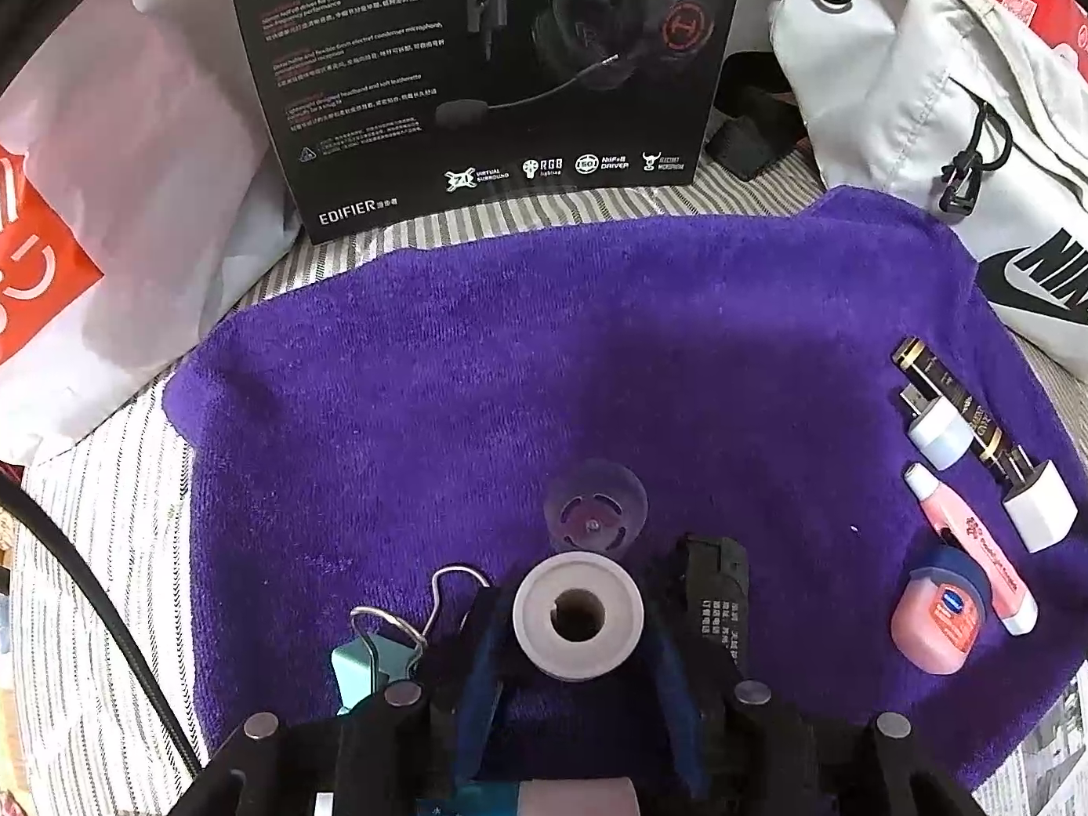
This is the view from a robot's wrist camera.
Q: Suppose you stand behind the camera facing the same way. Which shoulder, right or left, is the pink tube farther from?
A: left
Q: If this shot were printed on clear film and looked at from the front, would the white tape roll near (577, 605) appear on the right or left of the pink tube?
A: left
